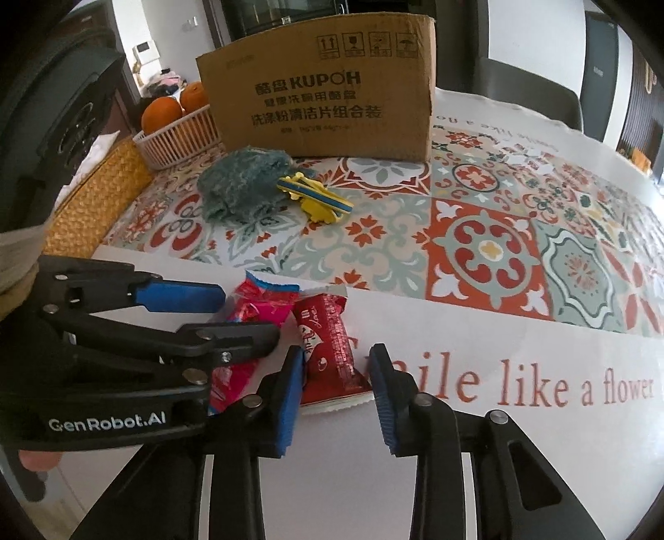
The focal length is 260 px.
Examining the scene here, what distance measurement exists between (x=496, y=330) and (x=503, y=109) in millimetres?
521

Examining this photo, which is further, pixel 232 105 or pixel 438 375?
pixel 232 105

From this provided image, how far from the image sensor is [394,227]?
17.8 cm

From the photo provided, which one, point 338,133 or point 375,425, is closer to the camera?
point 375,425

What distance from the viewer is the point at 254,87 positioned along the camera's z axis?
0.601 ft

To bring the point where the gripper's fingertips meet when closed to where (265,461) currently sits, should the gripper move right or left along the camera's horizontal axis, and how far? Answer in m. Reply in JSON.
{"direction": "left", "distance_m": 0.036}

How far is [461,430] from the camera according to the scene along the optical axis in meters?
0.062

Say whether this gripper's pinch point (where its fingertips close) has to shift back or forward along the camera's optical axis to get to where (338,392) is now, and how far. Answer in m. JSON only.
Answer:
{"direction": "back", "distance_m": 0.024}

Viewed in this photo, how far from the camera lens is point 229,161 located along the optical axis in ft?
0.733

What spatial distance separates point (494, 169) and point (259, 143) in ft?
0.842

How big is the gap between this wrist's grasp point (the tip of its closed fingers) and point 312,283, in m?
0.051

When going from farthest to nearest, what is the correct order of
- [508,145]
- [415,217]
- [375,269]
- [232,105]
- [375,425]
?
[508,145] → [232,105] → [415,217] → [375,269] → [375,425]

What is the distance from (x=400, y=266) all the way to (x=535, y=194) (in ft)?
0.599

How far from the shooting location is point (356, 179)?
219mm

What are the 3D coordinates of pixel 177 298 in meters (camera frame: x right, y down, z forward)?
(-0.089, 0.007, 0.125)

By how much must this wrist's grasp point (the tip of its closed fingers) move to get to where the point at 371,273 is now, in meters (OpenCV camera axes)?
(0.021, -0.044, 0.029)

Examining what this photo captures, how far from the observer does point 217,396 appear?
0.105 meters

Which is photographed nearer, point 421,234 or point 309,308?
point 309,308

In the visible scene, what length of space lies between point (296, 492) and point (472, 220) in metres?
0.211

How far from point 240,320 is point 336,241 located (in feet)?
0.293

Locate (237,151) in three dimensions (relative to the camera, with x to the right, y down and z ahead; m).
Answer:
(-0.104, -0.141, 0.228)

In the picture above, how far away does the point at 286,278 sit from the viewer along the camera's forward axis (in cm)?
16.4

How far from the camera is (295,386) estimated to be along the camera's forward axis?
0.090 m

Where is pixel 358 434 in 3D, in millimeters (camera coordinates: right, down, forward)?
(11, 70, 107)

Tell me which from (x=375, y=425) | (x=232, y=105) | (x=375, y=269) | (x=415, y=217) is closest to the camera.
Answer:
(x=375, y=425)

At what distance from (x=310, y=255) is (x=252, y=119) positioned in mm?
176

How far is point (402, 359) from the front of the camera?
0.125 metres
